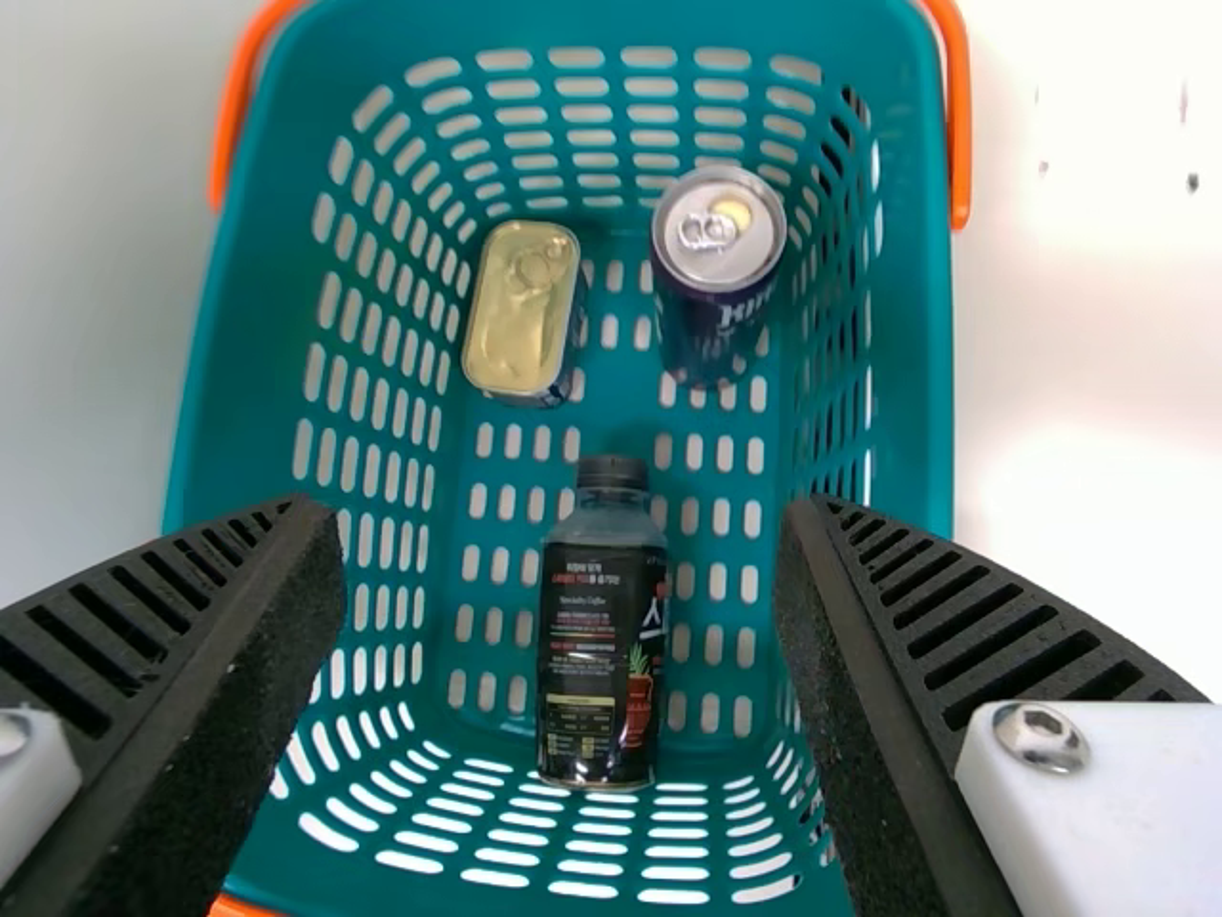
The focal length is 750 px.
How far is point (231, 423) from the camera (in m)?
0.277
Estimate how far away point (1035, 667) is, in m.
0.080
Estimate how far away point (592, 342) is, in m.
0.468
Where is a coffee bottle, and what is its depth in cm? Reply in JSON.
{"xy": [604, 640], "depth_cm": 36.1}
